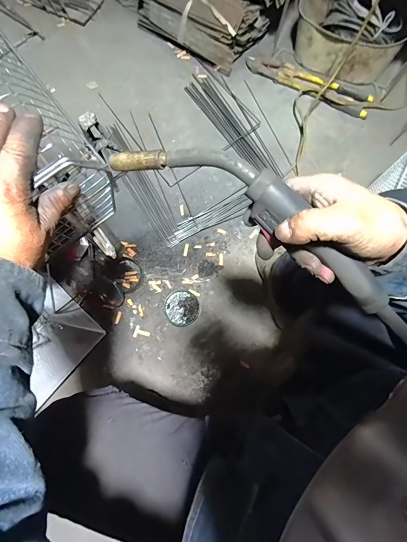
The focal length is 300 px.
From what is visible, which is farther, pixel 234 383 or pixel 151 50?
pixel 151 50

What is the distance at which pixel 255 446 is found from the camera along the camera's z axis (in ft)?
0.957

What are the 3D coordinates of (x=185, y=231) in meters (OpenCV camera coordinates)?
(-0.053, -0.117, 0.870)

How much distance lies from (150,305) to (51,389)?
1.003ft

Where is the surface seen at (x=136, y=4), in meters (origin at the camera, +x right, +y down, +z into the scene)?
(-0.221, -0.883, 0.977)

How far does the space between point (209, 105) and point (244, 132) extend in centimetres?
15.2

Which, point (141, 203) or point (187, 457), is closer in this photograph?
point (187, 457)

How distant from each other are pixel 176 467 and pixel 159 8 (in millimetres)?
1160

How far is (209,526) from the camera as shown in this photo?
8.89 inches

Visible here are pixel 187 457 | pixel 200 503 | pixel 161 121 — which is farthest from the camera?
pixel 161 121

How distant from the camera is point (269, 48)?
99.7cm

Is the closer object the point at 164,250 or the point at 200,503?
the point at 200,503

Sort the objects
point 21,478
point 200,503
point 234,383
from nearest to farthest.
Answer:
point 21,478 < point 200,503 < point 234,383

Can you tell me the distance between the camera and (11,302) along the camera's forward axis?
20.6 cm

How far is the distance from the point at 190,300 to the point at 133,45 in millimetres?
876

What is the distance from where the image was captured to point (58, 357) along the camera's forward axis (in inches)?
25.35

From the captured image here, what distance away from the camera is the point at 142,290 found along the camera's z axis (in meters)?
0.834

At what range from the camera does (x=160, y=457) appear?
369 millimetres

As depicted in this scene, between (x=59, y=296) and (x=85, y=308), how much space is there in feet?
0.300

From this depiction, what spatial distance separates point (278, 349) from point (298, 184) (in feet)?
2.046

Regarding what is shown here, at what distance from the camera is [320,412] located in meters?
0.286

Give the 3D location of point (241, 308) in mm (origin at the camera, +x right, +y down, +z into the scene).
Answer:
(108, 105, 828)

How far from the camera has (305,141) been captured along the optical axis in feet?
3.024
